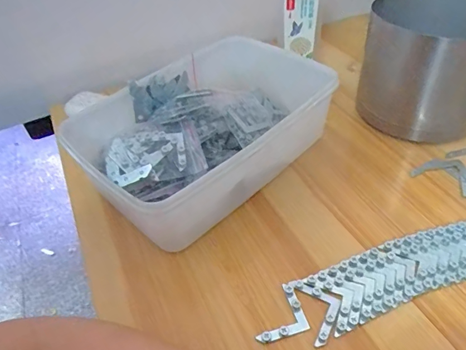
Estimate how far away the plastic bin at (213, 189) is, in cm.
42.5
